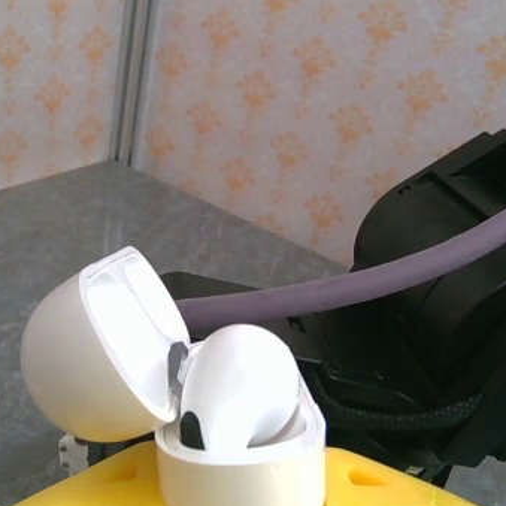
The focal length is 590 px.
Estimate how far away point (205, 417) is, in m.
0.073
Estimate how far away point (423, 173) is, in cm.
20.6
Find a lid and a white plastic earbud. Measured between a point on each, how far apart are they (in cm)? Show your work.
Lid: at (99, 341), depth ≈ 7.9 cm
White plastic earbud: at (241, 381), depth ≈ 7.5 cm
Offset in the image plane ≈ 2.0 cm
Depth offset = 7.9 - 7.5 = 0.4 cm
Distance = √(offset in the image plane² + depth offset²) = √(2.0² + 0.4²) = 2.0 cm
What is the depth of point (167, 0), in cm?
81.1
